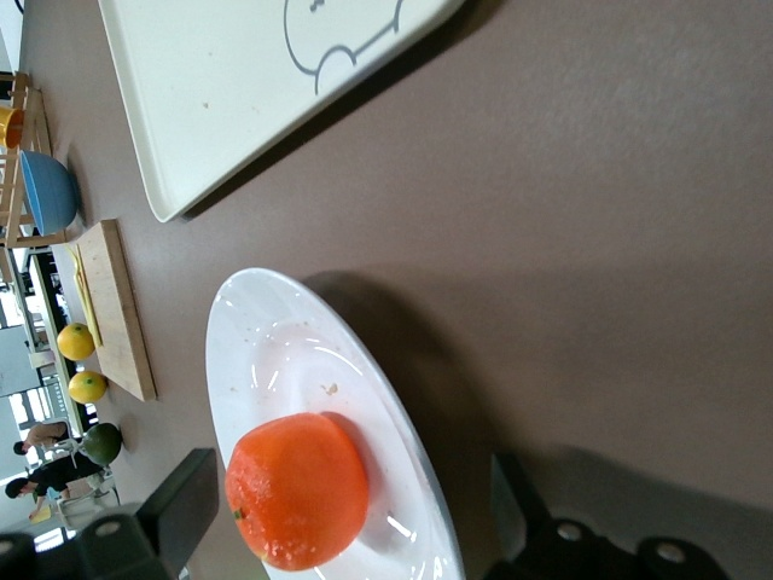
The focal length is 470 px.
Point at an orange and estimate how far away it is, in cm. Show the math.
Pixel: (296, 482)
Opposite edges: (235, 517), (363, 466)
Size in the image = sqrt((363 - 235)**2 + (517 - 466)**2) = 138 px
Real size ~ 6.4 cm
Distance = focal length * real size / size in the image = 470 * 6.4 / 138 = 21.8 cm
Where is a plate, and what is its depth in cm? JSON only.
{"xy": [283, 355], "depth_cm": 27.1}
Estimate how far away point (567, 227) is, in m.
0.14
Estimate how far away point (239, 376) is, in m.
0.30
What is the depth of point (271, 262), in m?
0.28
